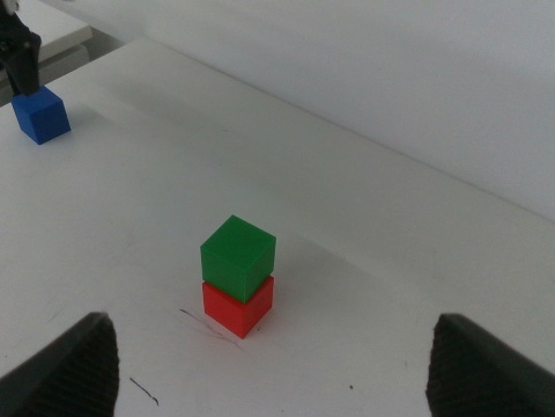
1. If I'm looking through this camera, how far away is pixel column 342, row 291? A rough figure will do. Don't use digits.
Five hundred sixty-four millimetres
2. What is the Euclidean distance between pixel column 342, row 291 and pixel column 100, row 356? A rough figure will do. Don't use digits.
Four hundred seventy-eight millimetres
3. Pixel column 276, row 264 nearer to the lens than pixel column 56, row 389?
No
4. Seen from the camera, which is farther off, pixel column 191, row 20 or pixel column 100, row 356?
Pixel column 191, row 20
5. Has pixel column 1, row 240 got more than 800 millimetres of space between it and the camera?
No
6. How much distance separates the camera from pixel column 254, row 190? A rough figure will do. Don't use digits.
Six hundred sixty-seven millimetres
